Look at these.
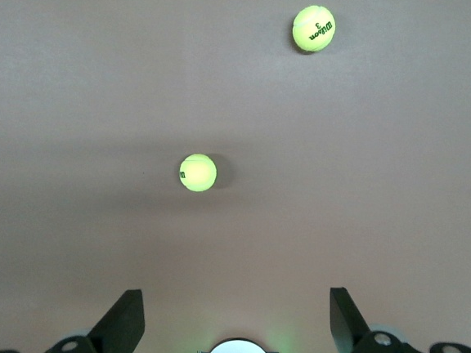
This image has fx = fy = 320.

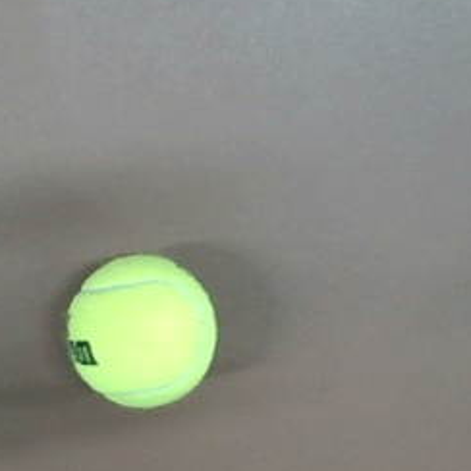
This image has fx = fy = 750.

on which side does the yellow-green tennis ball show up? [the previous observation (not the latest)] right
